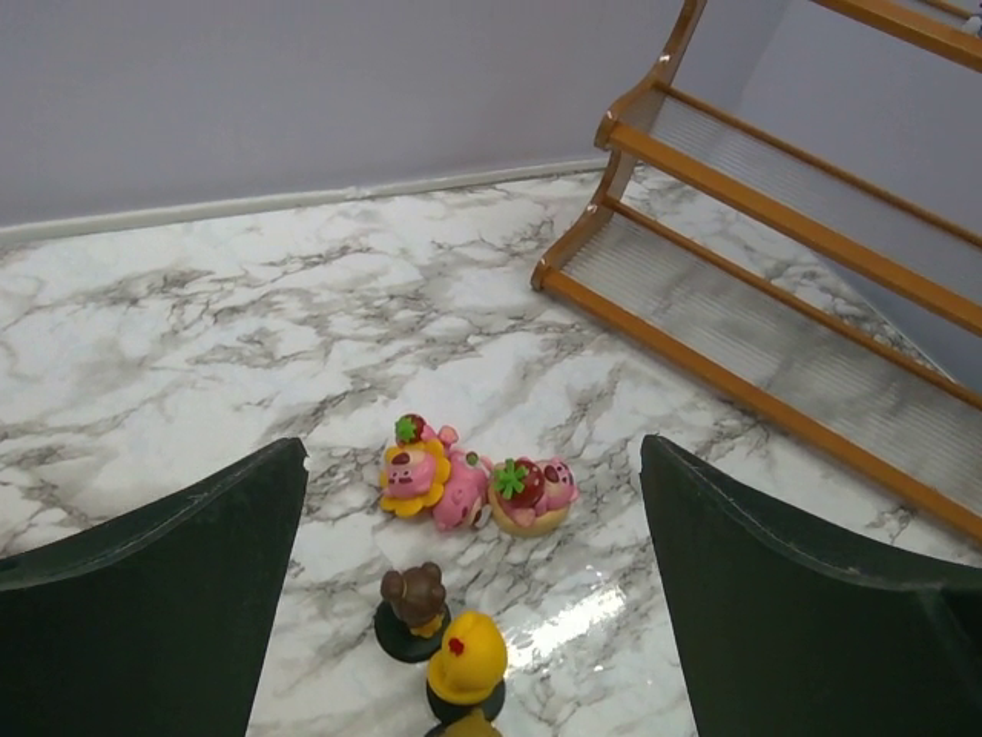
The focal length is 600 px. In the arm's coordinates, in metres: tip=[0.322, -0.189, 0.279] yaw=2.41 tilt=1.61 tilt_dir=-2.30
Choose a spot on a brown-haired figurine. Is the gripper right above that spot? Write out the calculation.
Brown-haired figurine: at (410, 614)
Spot straight below the gripper: (392, 711)
Offset right in the image ≈ 0.003 m
Offset up in the image ≈ 0.037 m
Image right, in the arm's axes = (cos(yaw), sin(yaw)) = (cos(2.41), sin(2.41)) = (-0.744, 0.668)
Image up, in the arm's axes = (-sin(yaw), cos(yaw)) = (-0.668, -0.744)
Move = offset right * image right + offset up * image up = 0.003 * (-0.744, 0.668) + 0.037 * (-0.668, -0.744) = (-0.027, -0.026) m
Goal = tip + move = (0.322, -0.189) + (-0.027, -0.026) = (0.295, -0.215) m
Length of the move = sqrt((-0.027)^2 + (-0.026)^2) = 0.037 m
Lined up (within 0.02 m)? 0.037 >= 0.02, so no
